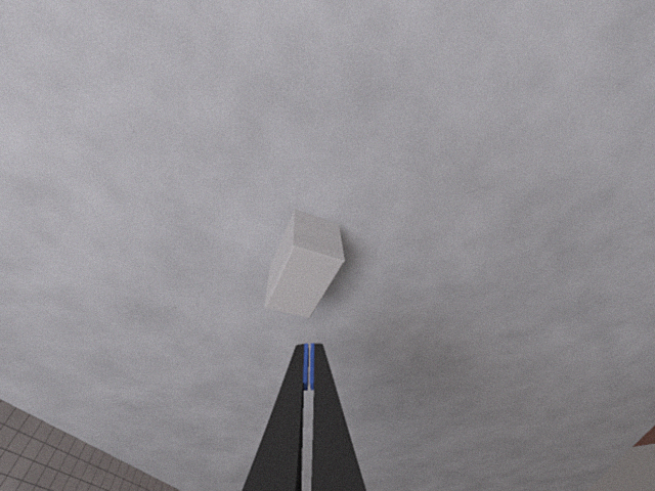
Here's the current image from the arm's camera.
**What distance separates the surface at (523, 454) from the camera?**
52.1 centimeters

**what depth is the block near (304, 264) at**
17.3 centimeters

**Give me the depth of the surface at (107, 435).**
37.7 centimeters

**Are the camera and the surface at (361, 228) separated by more than 10 centimeters?**
Yes

**Tell me the distance from the camera to the surface at (275, 391).**
33.8 centimeters

